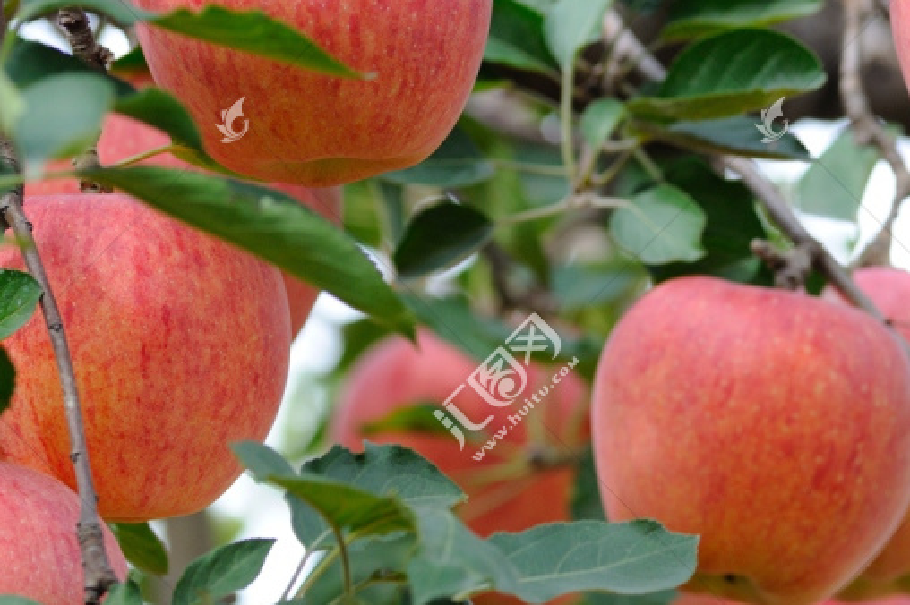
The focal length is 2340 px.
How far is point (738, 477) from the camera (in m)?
0.666
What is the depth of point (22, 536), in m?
0.531
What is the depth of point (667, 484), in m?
0.672
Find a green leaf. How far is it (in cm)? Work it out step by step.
Location: (267, 231)
Edges: (99, 170), (407, 310)
Size in pixels = sqrt((407 - 99)^2 + (310 - 170)^2) = 338 px
Actual size: about 7.1 cm
Distance = focal length * actual size / size in pixels = 2340 * 7.1 / 338 = 49.2 cm
